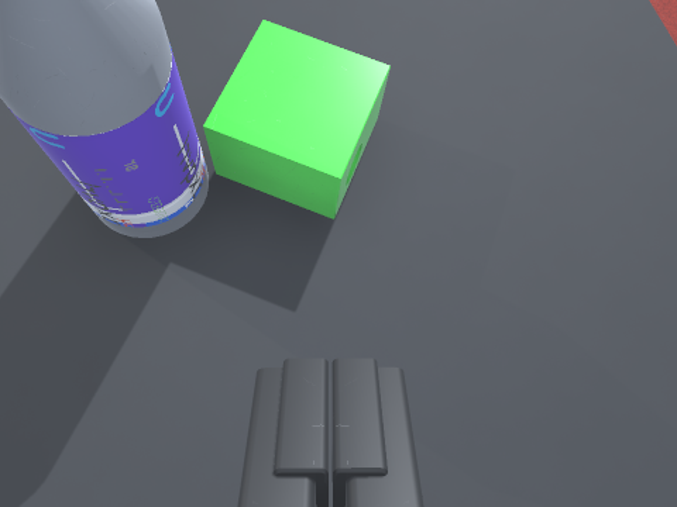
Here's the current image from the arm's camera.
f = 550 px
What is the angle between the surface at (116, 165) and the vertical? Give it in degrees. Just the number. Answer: 0
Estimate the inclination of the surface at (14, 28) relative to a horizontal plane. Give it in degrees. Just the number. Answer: 60
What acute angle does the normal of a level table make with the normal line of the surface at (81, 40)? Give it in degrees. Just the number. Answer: 60
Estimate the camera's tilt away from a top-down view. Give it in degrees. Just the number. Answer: 21
